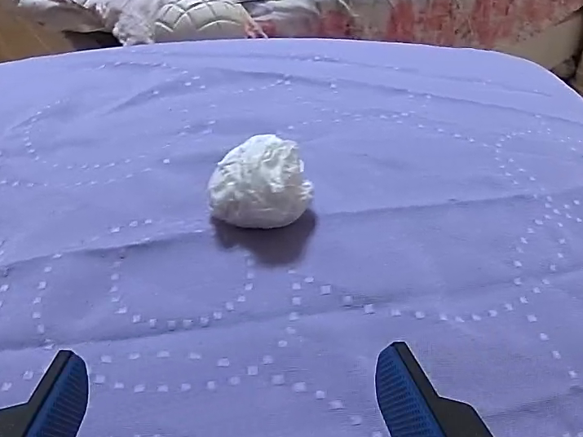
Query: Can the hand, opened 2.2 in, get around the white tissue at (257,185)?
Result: Yep
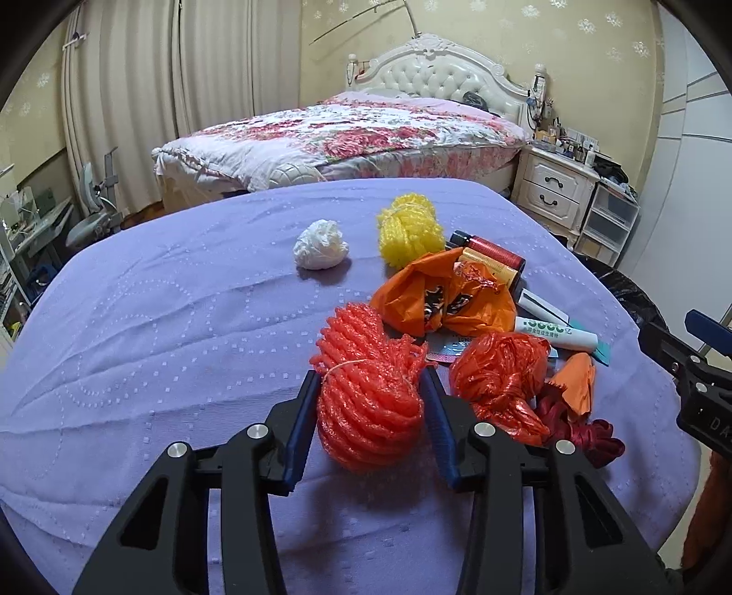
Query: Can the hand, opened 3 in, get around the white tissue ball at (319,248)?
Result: Yep
